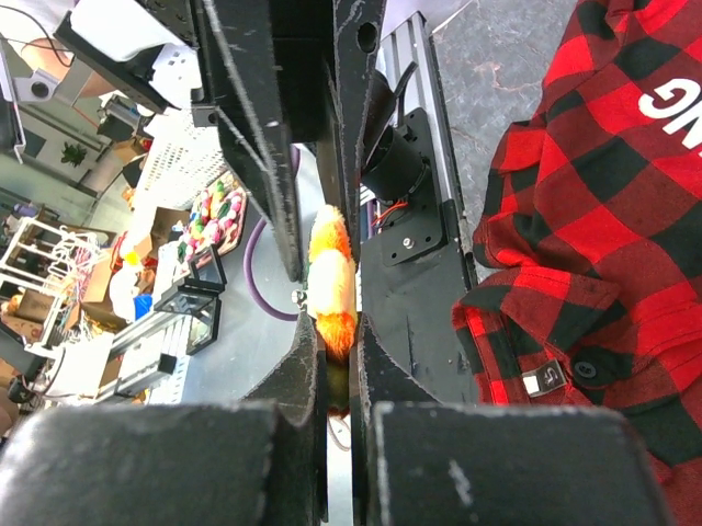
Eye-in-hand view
end effector lateral offset to the garment at (590, 225):
right 168 millimeters
side offset the black button at (586, 369):
right 143 millimeters
